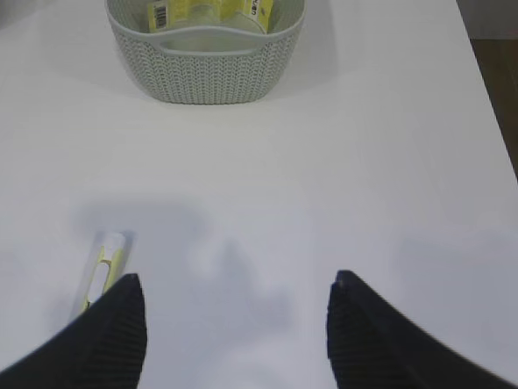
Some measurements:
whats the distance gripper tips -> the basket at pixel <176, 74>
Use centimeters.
25.0 centimeters.
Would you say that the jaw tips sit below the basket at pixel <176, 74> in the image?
Yes.
